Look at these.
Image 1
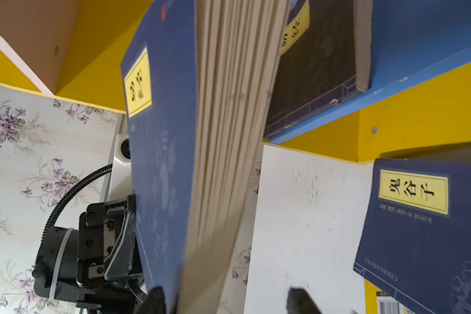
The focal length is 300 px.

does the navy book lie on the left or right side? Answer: right
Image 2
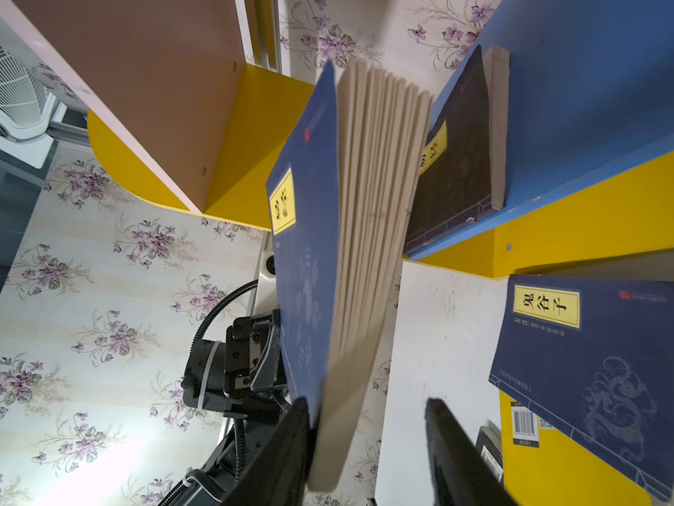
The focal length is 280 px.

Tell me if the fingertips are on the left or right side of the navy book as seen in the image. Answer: left
